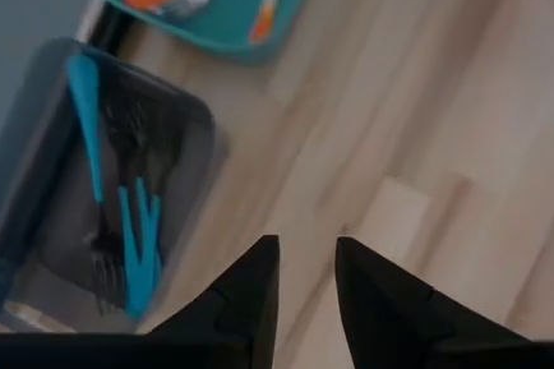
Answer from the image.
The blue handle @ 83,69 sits 26.4 centimeters from the gripper's fingertips.
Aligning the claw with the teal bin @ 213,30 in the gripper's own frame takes 6.4 centimeters to the left and 6.2 centimeters up.
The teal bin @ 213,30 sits 28.8 centimeters from the gripper's fingertips.
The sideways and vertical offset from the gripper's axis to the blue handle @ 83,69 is 15.2 centimeters to the left and 3.4 centimeters up.
